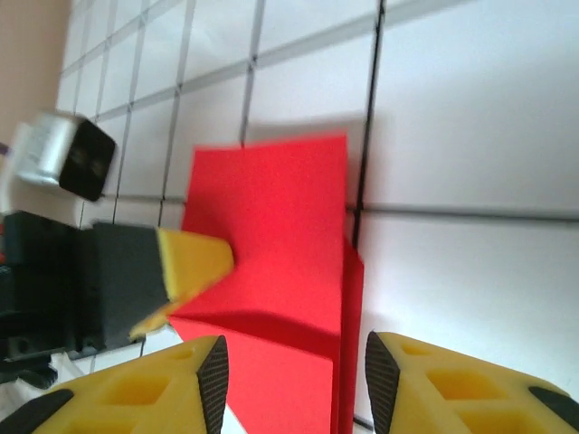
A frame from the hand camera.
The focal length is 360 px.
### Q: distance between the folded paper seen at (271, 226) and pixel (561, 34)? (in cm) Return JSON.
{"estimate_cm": 14.1}

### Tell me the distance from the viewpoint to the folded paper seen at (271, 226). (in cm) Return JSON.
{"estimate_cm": 18.3}

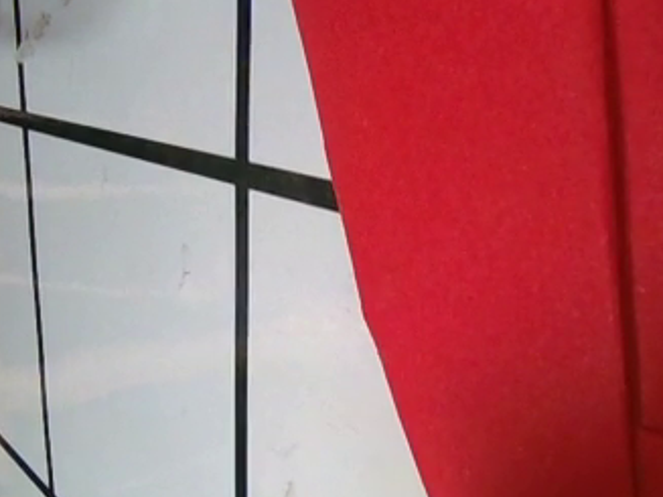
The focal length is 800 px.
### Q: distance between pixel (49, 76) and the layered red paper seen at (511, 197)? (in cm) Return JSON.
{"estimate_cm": 14.0}

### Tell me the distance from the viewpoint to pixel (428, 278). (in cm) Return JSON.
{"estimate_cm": 8.7}

